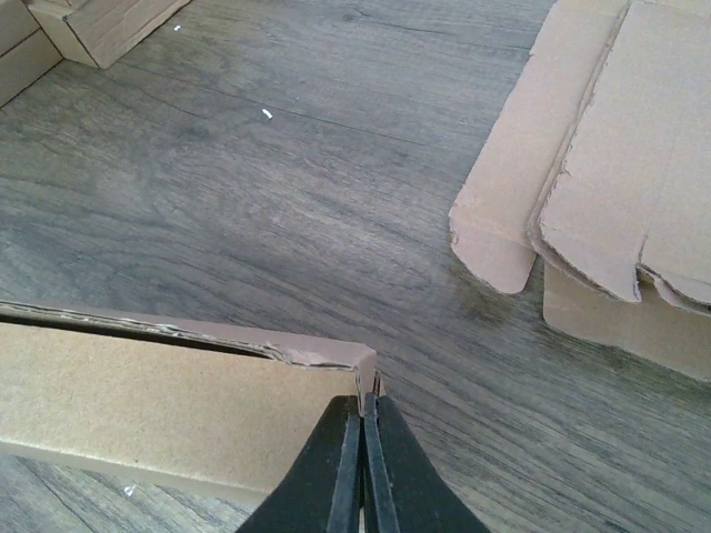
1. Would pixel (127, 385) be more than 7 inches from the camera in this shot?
no
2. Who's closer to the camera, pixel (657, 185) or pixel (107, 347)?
pixel (107, 347)
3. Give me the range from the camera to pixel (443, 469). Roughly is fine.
about 8 inches
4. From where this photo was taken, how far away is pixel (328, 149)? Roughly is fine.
about 13 inches
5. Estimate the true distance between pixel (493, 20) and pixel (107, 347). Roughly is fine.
about 16 inches
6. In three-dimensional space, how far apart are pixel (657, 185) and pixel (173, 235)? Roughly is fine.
about 13 inches
